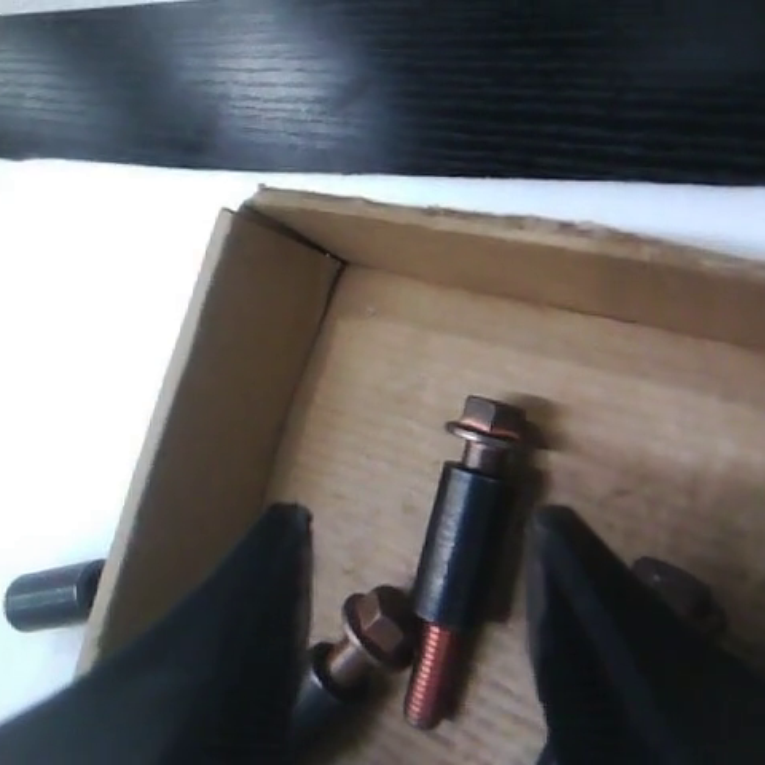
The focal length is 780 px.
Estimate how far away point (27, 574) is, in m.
0.252
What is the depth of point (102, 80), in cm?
30.7
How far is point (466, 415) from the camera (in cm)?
18.7
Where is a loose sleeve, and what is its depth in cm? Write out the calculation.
Position in the image: (53, 595)
Endpoints: (50, 570), (62, 626)
Size in the image = √((62 - 50)² + (626 - 570)²) = 57 px
True size ≈ 1.7 cm
Depth = focal length · true size / size in the image = 780 · 1.7 / 57 = 23.3 cm
